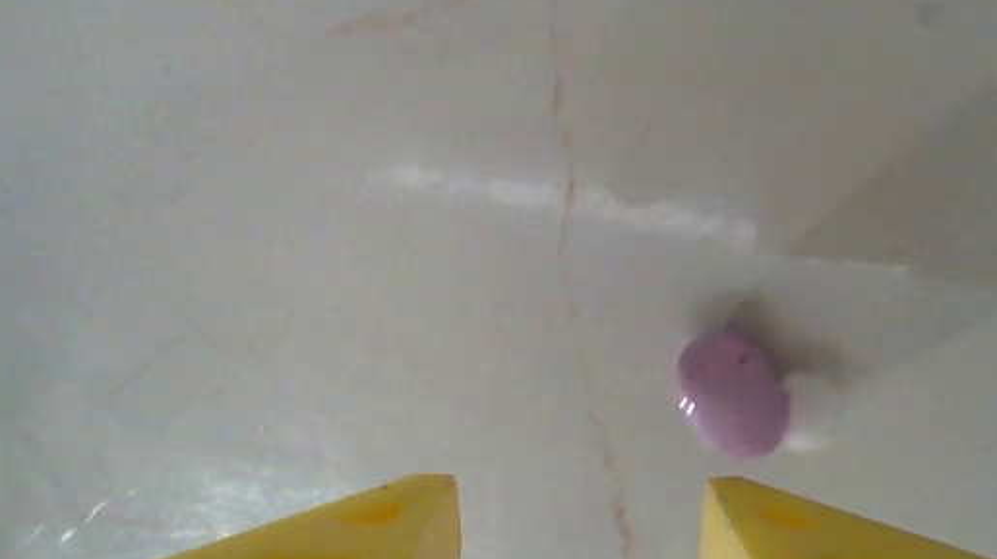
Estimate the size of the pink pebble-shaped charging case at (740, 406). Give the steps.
Physical span ≈ 2.3 cm
Opposite edges: (696, 340), (770, 451)
Apparent span = √((770 − 696)² + (451 − 340)²) = 133 px
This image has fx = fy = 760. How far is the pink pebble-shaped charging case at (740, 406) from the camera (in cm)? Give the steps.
Depth = focal length × physical span ÷ apparent span = 760 × 2.3 ÷ 133 = 13.1 cm
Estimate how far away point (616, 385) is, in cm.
13.8
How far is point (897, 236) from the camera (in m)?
0.108
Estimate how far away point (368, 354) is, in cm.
15.3
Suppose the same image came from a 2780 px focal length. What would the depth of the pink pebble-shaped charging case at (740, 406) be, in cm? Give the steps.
Depth = focal length × physical span ÷ apparent span = 2780 × 2.3 ÷ 133 = 48.1 cm
